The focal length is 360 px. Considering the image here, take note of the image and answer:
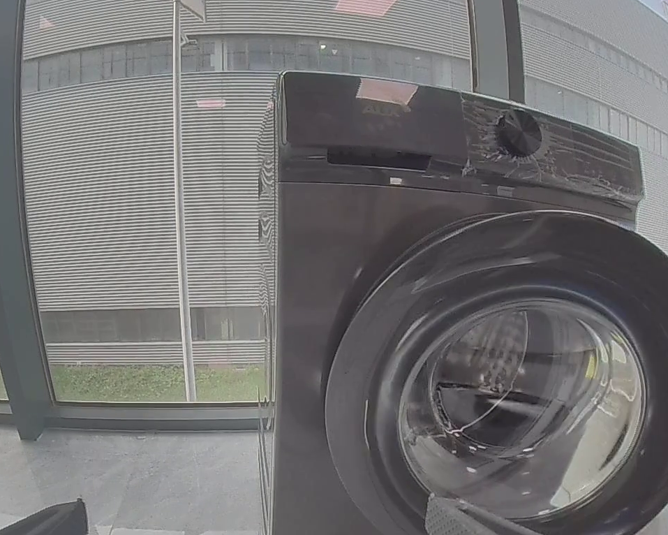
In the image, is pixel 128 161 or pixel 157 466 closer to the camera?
pixel 157 466

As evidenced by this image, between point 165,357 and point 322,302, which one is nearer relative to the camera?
point 322,302

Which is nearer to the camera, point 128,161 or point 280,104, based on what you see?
point 280,104

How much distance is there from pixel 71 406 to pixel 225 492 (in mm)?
640

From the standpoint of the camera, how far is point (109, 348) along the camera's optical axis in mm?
967

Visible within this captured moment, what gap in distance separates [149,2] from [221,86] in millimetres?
346

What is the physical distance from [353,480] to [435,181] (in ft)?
1.267

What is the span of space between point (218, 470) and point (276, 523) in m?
0.468

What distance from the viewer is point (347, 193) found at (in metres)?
0.399

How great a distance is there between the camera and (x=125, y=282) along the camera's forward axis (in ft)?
3.127

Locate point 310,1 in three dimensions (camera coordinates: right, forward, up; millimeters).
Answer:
(-32, 956, 779)

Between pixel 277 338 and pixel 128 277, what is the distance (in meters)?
0.761

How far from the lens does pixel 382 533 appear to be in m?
0.514

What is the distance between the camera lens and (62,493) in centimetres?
62.5

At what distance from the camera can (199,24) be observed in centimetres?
89.1

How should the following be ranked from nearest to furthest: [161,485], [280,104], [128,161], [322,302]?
[280,104], [322,302], [161,485], [128,161]

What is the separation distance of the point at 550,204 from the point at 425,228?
193mm

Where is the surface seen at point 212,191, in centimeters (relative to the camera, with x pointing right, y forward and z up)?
(-33.2, 98.0, 22.0)

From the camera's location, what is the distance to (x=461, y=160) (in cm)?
41.9

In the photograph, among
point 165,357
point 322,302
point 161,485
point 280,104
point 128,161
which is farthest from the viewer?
point 165,357

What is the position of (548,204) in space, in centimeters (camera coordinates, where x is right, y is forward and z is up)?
(28.7, 46.8, 8.8)

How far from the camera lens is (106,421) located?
92.2 centimetres

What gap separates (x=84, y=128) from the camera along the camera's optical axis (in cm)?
85.6
